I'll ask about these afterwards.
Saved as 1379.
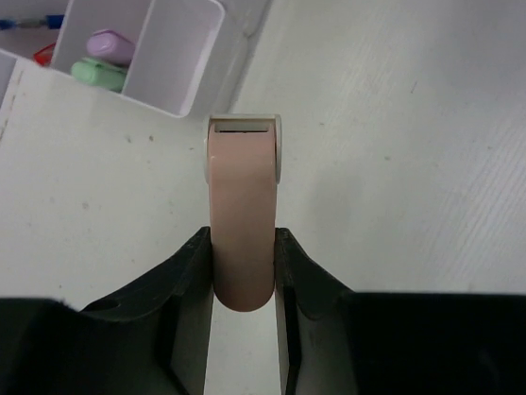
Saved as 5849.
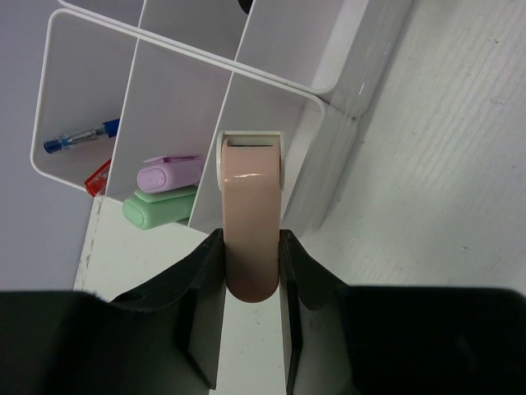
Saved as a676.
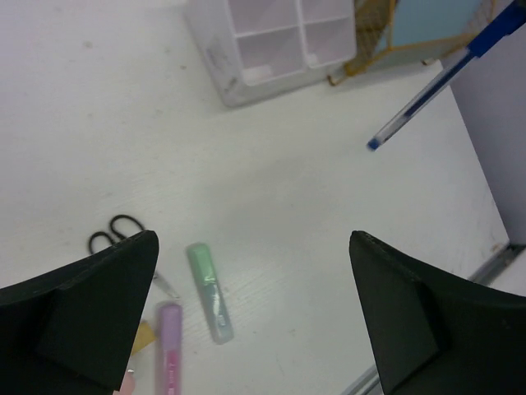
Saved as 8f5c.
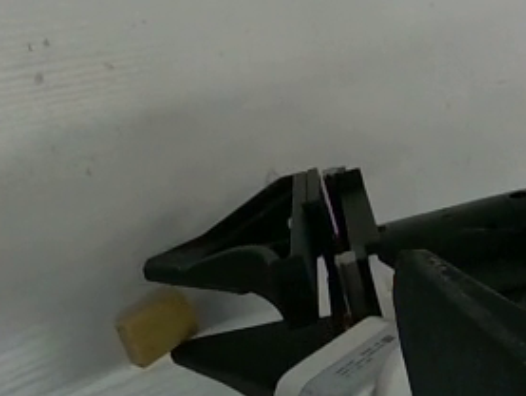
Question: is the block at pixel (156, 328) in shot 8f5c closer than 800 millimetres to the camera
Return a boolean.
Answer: True

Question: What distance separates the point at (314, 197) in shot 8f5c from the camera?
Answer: 277 millimetres

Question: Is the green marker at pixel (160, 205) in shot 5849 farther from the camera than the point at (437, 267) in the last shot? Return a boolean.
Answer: True

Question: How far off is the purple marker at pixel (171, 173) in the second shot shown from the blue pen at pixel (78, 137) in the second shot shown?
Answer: 85 millimetres

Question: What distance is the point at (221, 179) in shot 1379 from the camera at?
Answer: 118 millimetres

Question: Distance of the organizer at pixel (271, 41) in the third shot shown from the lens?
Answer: 395 millimetres

